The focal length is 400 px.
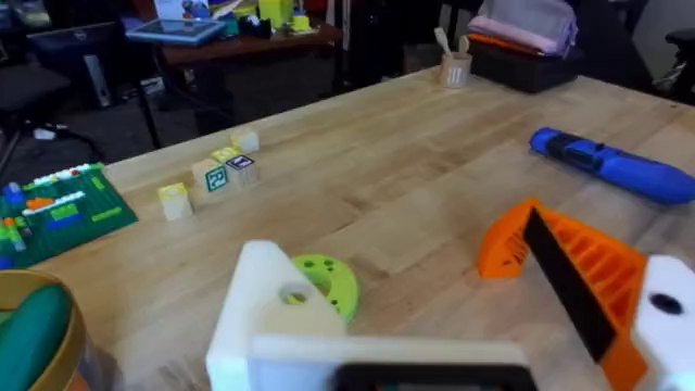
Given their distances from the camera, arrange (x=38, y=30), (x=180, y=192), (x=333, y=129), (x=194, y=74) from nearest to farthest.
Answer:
(x=180, y=192), (x=333, y=129), (x=194, y=74), (x=38, y=30)

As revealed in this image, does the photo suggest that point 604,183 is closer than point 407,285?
No

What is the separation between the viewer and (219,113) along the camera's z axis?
1575 mm

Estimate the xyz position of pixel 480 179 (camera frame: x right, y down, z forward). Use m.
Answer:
(0.191, -0.028, 0.555)

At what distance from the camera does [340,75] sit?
284.9 cm

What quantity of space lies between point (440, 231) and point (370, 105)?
0.361m

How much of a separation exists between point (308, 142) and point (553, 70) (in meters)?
0.536

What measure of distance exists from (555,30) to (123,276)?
85.8 centimetres

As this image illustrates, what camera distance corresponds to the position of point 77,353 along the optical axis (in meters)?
0.242

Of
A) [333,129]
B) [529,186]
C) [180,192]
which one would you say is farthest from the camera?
[333,129]

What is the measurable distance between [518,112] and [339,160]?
0.375 m

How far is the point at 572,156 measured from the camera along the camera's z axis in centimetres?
56.6

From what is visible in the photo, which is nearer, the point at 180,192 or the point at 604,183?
the point at 180,192

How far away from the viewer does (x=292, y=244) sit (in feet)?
1.463

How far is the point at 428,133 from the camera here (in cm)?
66.8

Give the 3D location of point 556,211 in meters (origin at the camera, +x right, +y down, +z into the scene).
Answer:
(0.268, 0.015, 0.500)

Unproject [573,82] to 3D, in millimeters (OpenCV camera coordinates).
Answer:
(500, -256, 862)

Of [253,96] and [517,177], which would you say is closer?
[517,177]

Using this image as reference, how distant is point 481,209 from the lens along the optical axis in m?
0.503

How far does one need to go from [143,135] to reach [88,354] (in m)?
2.531

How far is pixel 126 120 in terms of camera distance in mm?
2656

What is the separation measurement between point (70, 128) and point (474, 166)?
2.806 meters

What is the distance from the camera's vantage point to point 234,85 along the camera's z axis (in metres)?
3.154
